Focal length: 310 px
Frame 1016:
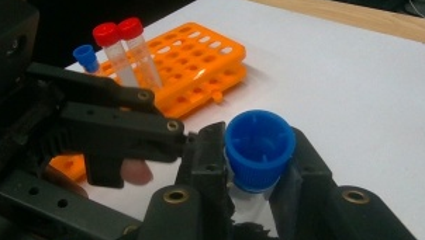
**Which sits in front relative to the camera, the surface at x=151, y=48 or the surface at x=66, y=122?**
The surface at x=66, y=122

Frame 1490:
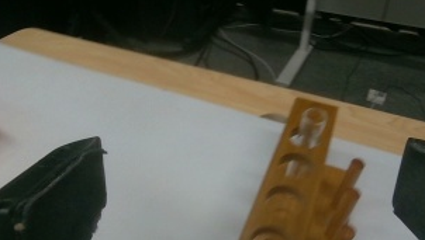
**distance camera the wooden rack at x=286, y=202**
18.1 centimeters

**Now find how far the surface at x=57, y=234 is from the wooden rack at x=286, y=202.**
14.2 centimeters

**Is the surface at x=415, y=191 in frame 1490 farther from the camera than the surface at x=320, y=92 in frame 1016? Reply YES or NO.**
NO

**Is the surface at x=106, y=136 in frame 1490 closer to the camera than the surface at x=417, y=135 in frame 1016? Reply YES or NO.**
NO

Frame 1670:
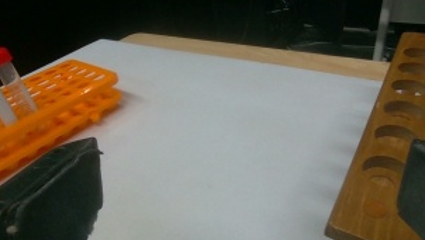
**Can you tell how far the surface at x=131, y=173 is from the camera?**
30.7 centimeters

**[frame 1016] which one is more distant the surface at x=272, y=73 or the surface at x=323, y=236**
The surface at x=272, y=73

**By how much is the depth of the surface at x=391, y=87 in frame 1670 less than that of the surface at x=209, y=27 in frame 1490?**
160.4 centimeters

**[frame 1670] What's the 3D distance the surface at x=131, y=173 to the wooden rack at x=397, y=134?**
23.5 centimeters

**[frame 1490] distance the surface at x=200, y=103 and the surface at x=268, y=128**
9.4 centimeters

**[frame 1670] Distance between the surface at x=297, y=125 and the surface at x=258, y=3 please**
138.4 centimeters

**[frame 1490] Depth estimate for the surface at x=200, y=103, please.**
39.2 centimeters

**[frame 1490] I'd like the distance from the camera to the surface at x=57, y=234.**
6.5 centimeters

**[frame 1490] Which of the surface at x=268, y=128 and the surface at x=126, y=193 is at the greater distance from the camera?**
The surface at x=268, y=128

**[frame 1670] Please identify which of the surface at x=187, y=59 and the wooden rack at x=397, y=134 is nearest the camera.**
The wooden rack at x=397, y=134

